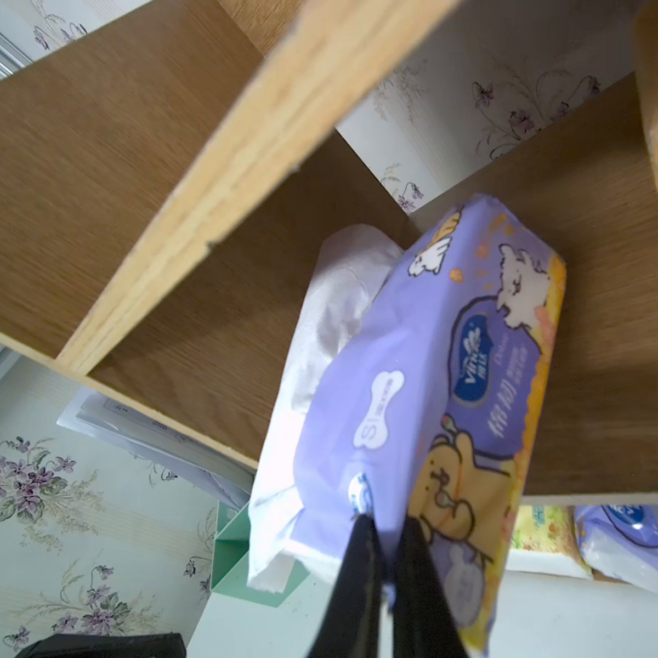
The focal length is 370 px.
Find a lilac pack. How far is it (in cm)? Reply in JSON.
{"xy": [428, 398], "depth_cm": 9.6}
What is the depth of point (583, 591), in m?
0.251
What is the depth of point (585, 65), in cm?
31.7
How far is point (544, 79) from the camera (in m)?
0.334
